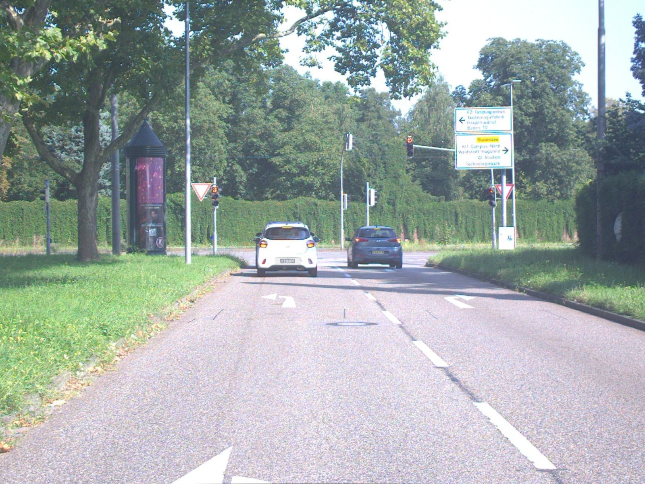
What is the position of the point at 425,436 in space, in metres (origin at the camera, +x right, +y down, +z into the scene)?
(0.72, 1.35, 9.69)

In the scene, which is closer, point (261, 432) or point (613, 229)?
point (261, 432)

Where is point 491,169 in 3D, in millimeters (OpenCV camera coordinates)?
(6512, -2784, 53325)

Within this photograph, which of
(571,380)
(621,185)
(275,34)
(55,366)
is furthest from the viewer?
(275,34)

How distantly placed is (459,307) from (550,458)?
15861mm

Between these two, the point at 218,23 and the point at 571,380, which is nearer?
the point at 571,380

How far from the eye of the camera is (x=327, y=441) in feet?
30.6

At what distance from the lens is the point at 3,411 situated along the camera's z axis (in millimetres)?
9604

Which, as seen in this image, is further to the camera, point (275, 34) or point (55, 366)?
point (275, 34)

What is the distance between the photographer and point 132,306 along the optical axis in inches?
747

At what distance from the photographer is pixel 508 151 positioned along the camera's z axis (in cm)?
5307

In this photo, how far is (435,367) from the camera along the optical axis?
46.7ft

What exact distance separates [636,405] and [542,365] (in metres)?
3.47

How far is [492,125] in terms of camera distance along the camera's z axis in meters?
53.1

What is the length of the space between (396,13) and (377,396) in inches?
1320

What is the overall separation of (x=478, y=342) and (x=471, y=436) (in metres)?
7.82

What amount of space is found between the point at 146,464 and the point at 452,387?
186 inches

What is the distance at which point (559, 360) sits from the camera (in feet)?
49.5

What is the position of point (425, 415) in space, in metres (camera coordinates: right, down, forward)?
(0.80, 1.34, 10.74)

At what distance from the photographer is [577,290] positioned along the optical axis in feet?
86.9

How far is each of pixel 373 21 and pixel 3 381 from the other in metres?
36.4

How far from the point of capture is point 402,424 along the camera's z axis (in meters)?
10.2

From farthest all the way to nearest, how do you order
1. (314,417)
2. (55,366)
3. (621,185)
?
(621,185)
(55,366)
(314,417)
